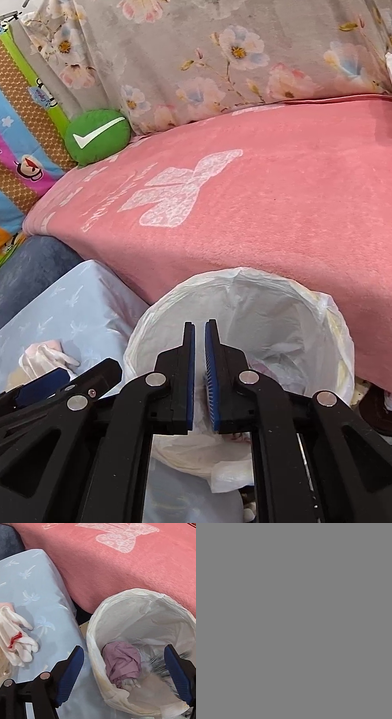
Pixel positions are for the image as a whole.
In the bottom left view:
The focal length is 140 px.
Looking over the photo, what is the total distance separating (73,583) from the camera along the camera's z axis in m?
0.44

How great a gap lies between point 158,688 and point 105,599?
0.28 metres

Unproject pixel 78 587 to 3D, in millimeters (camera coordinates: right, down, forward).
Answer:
(-62, -103, 431)

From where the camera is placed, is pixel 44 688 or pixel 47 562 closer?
pixel 44 688

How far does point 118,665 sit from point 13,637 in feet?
0.90

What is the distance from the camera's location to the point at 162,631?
1.142 feet

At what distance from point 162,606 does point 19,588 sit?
0.33m

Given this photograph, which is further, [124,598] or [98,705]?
[124,598]

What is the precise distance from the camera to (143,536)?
1.217ft

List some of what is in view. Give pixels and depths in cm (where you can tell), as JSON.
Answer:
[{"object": "blurred leopard-print band", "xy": [161, 662]}, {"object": "crumpled purple cloth", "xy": [121, 662], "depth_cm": 37.3}, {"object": "pink blanket", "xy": [144, 558], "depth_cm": 30.7}, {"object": "white-lined bin", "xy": [144, 594], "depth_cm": 27.8}, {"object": "light blue cushion", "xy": [29, 579], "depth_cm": 30.4}]

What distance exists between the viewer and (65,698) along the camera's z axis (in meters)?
0.08

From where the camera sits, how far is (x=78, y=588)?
0.43 m

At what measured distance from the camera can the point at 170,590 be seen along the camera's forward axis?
267 millimetres

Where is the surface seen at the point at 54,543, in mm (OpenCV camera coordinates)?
(-142, -227, 366)

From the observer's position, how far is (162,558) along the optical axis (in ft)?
1.04

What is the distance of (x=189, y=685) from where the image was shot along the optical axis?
6.3 cm

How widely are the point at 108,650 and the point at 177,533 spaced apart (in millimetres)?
519

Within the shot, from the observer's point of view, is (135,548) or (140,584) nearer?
(140,584)
